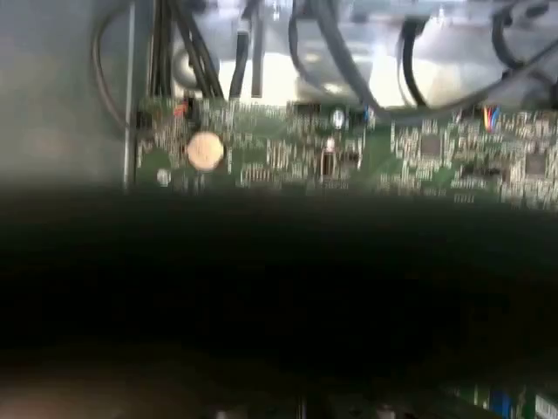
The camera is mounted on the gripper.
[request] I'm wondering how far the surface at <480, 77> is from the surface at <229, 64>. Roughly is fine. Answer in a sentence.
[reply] From the surface at <229, 64> to the surface at <480, 77> it is 15 centimetres.
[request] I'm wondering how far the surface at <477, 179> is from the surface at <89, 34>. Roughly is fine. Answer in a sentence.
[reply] From the surface at <89, 34> to the surface at <477, 179> it is 20 centimetres.
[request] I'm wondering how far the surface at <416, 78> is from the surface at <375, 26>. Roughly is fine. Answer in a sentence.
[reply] From the surface at <375, 26> to the surface at <416, 78> it is 4 centimetres.
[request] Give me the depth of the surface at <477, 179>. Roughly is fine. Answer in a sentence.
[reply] In this image, the depth of the surface at <477, 179> is roughly 19 centimetres.
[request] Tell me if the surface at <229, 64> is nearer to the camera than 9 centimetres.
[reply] no
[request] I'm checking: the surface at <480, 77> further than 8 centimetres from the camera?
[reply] yes
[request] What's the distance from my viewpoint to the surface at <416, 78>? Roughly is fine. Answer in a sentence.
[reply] In this image, the depth of the surface at <416, 78> is roughly 20 centimetres.
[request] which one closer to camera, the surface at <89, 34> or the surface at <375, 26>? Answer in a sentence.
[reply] Of the two, the surface at <89, 34> and the surface at <375, 26>, the one nearest the camera is the surface at <89, 34>.
